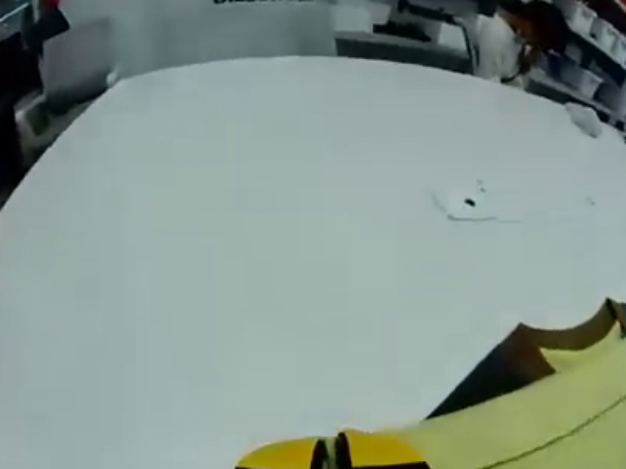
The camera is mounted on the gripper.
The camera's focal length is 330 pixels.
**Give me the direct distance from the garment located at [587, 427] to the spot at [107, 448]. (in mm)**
248 mm

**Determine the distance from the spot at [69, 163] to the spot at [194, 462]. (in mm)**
366 mm

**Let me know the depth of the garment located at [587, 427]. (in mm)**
106 mm

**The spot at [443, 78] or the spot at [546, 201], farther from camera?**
the spot at [443, 78]

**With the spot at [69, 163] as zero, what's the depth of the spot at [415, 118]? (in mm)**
98 mm

